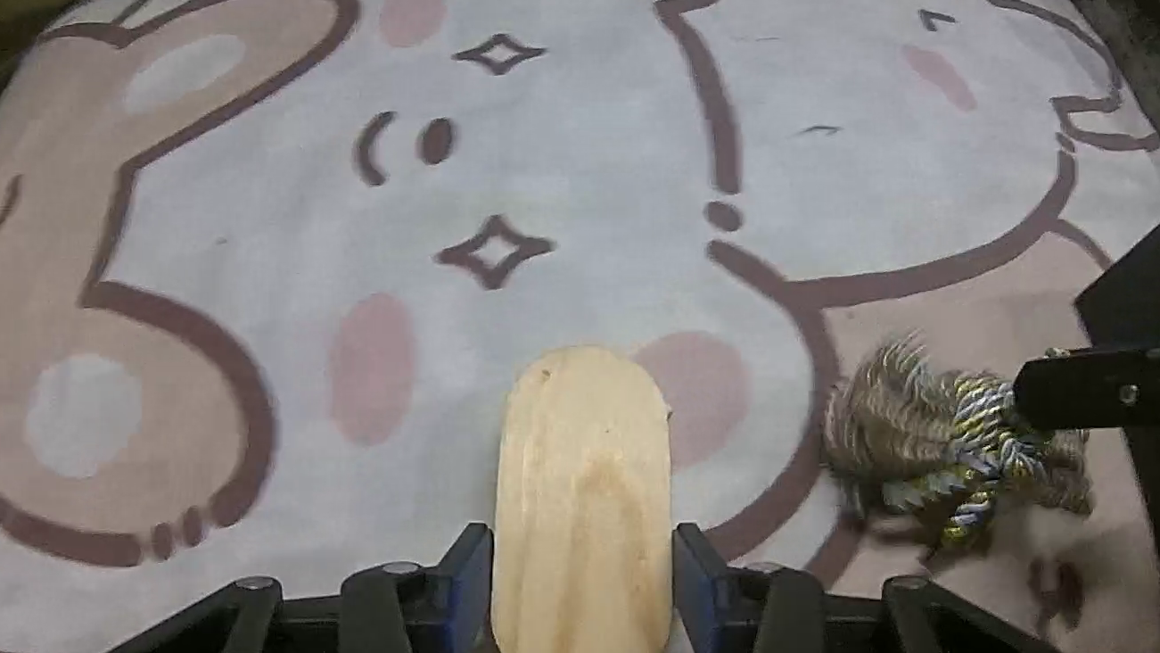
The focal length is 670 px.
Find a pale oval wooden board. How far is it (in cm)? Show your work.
Position in the image: (581, 593)
Edges: (495, 523), (670, 523)
Apparent size = 670 - 495 = 175 px
Real size ≈ 3.9 cm
Depth = focal length * real size / apparent size = 670 * 3.9 / 175 = 14.9 cm
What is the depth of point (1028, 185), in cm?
25.7
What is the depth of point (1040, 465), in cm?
15.8
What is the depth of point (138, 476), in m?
0.185
